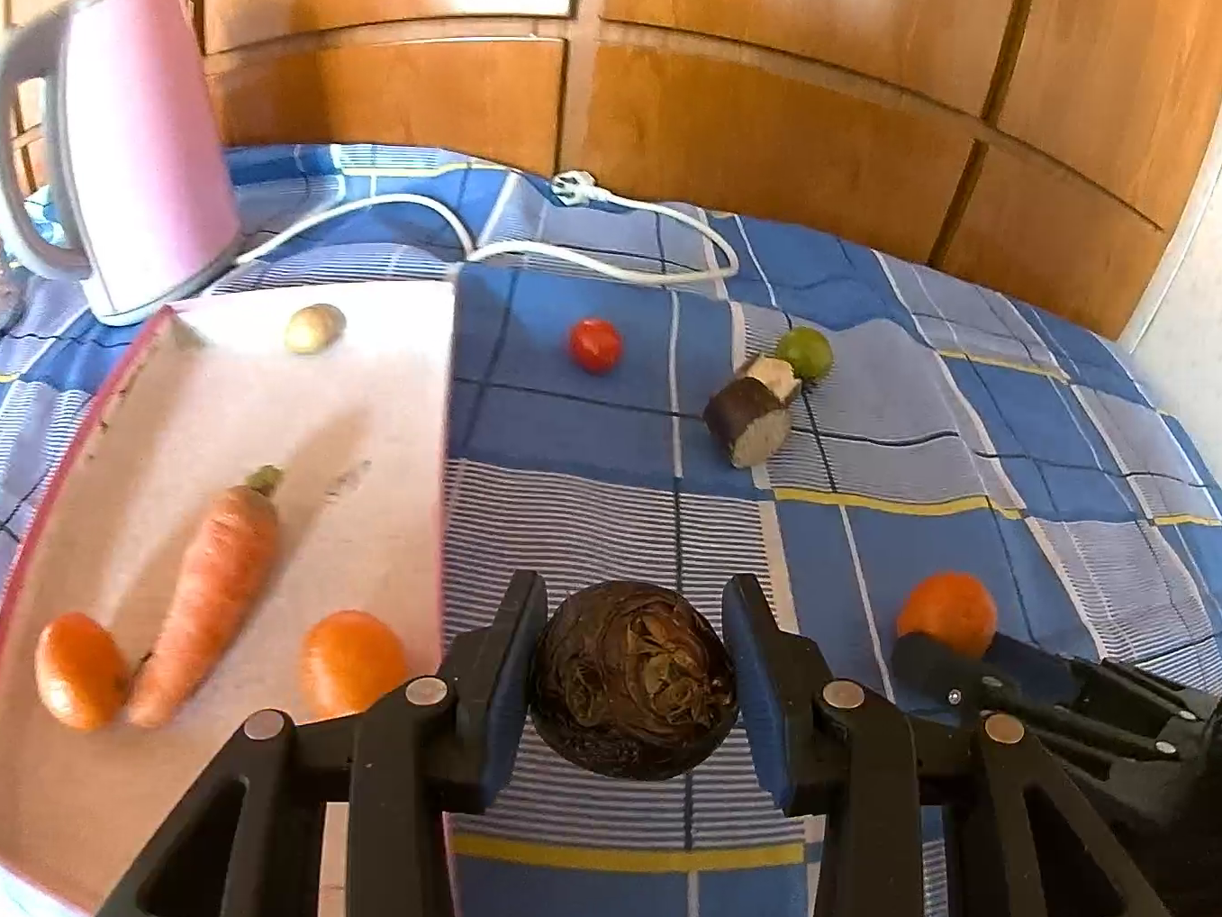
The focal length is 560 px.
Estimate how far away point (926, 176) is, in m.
0.438
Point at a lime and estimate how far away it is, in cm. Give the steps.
Location: (804, 351)
Opposite edges: (784, 334), (829, 373)
Size in the image = sqrt((829 - 784)^2 + (373 - 334)^2) = 60 px
Actual size: about 3.3 cm
Distance from the camera = focal length * actual size / size in the image = 560 * 3.3 / 60 = 30.8 cm
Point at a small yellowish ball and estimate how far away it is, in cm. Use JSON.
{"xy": [313, 327], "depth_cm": 25.2}
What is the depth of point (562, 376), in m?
0.283
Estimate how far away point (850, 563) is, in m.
0.224
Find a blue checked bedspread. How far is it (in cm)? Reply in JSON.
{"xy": [908, 444], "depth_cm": 28.2}
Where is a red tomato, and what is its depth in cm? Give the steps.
Location: (595, 343)
Opposite edges: (566, 346), (623, 346)
Size in the image = 623 - 566 = 57 px
Actual size: about 2.9 cm
Distance from the camera = focal length * actual size / size in the image = 560 * 2.9 / 57 = 28.5 cm
